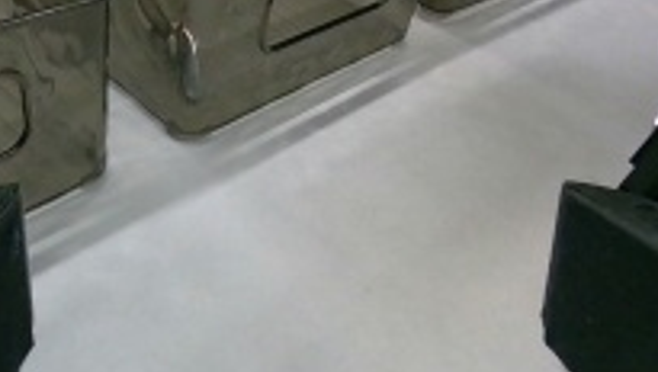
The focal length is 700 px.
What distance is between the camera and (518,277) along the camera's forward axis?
10.15 inches

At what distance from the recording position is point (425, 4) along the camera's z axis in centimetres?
38.6

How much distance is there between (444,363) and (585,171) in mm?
131

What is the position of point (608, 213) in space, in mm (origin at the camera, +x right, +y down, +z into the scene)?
(33, 3, 87)

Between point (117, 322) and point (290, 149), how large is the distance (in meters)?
0.11

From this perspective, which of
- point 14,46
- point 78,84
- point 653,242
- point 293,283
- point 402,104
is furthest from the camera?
point 402,104

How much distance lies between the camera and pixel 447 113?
0.32 meters

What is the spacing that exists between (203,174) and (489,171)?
11.9 cm

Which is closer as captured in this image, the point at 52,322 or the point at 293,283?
the point at 52,322

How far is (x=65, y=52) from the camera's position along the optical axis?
0.654 ft

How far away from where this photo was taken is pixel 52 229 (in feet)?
0.74

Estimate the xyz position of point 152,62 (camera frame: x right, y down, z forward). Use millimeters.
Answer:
(-68, -48, 261)

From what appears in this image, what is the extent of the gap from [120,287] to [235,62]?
3.80 inches

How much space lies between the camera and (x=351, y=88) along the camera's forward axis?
324mm

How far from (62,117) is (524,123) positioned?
0.21 metres

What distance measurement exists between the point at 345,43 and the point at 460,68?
6.9cm

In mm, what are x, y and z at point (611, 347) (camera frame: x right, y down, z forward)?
(33, 19, 88)

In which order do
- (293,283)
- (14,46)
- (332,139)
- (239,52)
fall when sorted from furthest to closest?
(332,139)
(239,52)
(293,283)
(14,46)

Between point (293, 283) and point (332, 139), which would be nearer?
point (293, 283)

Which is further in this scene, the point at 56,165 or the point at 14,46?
the point at 56,165

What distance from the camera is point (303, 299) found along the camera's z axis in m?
0.23

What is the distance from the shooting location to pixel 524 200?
0.29 m

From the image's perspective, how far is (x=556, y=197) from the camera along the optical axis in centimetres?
29.6
